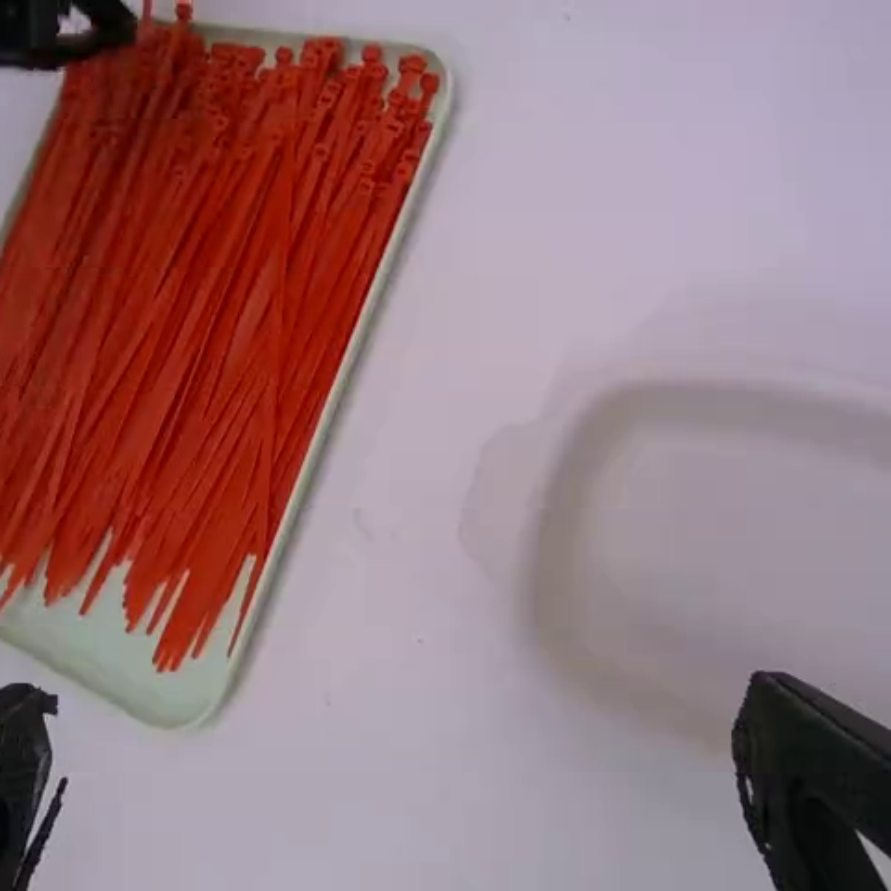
Tell the distance of the fingers tips to the tray seen at column 90, row 648. Use a full sentence. The tray seen at column 90, row 648 is located 33.4 centimeters from the end effector's fingertips.
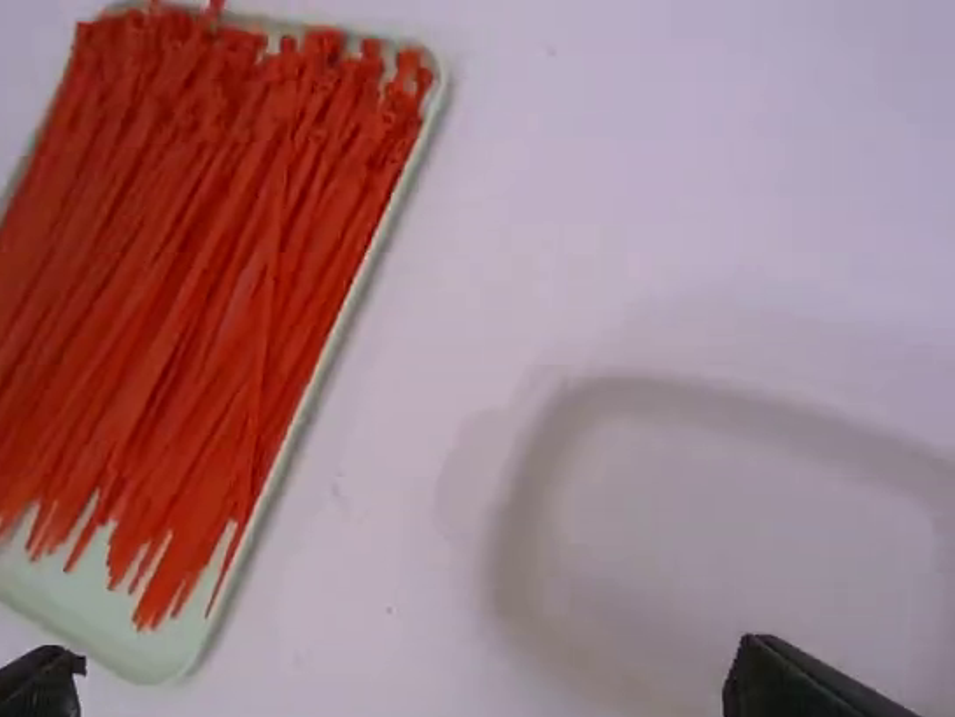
Tell the distance of the fingers tips to the tray seen at column 74, row 603. Use a full sentence. The tray seen at column 74, row 603 is located 33.5 centimeters from the end effector's fingertips.
